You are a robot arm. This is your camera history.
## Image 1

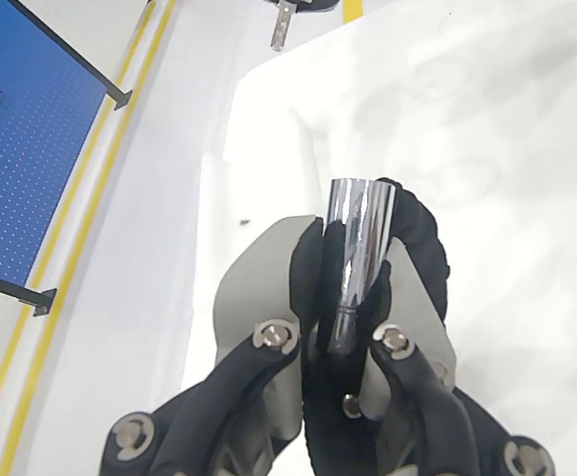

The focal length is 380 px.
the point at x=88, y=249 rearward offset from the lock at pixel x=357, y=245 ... 193.4 centimetres
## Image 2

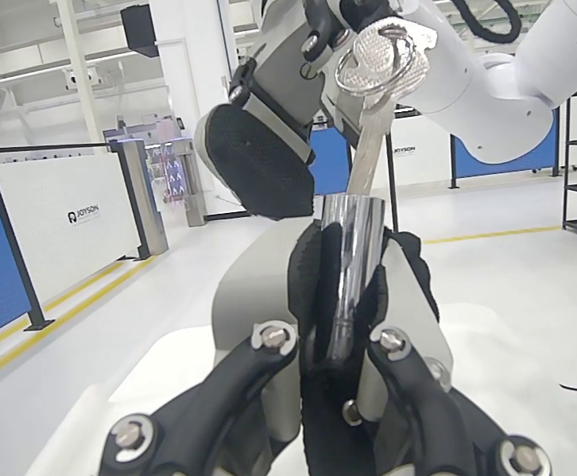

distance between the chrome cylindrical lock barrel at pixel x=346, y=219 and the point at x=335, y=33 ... 9.5 centimetres
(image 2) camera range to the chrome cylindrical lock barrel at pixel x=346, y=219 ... 11.1 centimetres
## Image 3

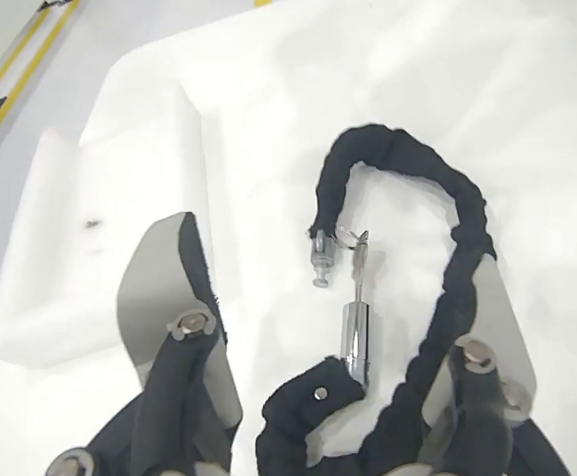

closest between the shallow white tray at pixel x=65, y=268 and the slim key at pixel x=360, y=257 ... The slim key
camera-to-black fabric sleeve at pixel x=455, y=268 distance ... 22.7 centimetres
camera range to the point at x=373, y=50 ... 40.8 centimetres
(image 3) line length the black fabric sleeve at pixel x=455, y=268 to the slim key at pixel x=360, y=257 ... 6.2 centimetres
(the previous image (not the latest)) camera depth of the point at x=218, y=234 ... 459.3 centimetres
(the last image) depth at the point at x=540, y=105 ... 29.8 centimetres
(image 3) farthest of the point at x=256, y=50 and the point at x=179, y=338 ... The point at x=256, y=50
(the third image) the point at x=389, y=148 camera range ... 29.4 centimetres
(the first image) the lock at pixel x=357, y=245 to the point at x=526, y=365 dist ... 26.5 centimetres
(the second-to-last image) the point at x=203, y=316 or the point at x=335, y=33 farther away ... The point at x=203, y=316
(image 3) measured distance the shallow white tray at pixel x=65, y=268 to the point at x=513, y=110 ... 40.1 centimetres
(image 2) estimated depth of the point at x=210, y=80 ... 493.1 centimetres
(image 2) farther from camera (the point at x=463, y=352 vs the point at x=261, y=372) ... The point at x=463, y=352
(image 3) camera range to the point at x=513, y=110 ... 30.4 centimetres
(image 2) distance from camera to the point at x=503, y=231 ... 302.3 centimetres
